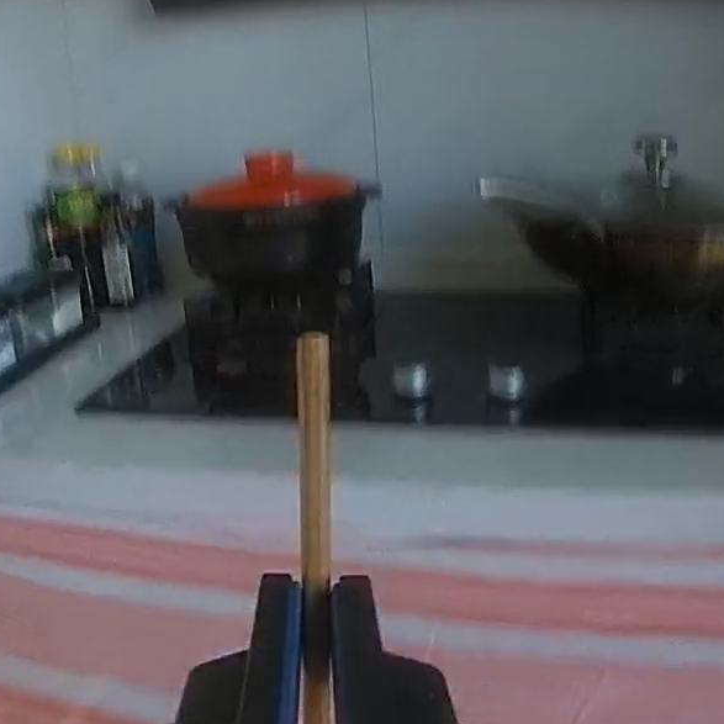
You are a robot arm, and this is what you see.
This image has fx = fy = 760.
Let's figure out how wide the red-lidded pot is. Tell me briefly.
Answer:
roughly 0.204 m
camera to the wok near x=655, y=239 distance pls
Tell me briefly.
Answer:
It's roughly 0.617 m from the lens.
